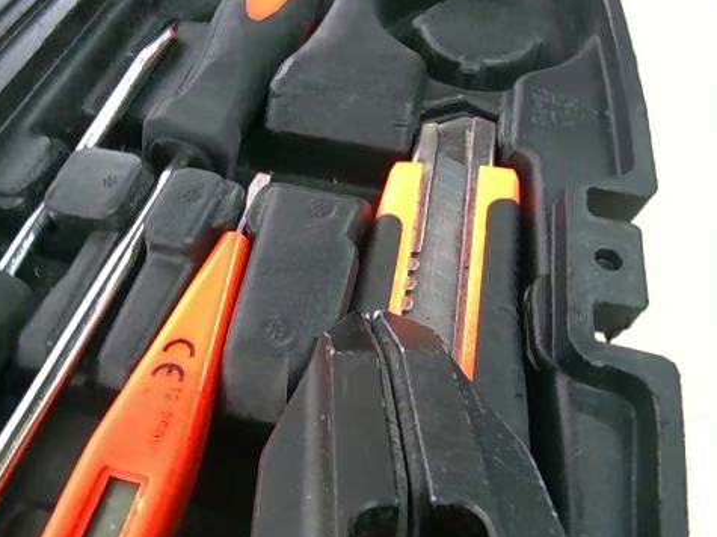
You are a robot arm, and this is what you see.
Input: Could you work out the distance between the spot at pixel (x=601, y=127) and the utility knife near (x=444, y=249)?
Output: Approx. 47 mm
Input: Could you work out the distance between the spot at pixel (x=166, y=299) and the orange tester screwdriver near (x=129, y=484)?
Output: Approx. 36 mm
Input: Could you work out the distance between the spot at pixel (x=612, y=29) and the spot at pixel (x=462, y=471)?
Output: Approx. 131 mm
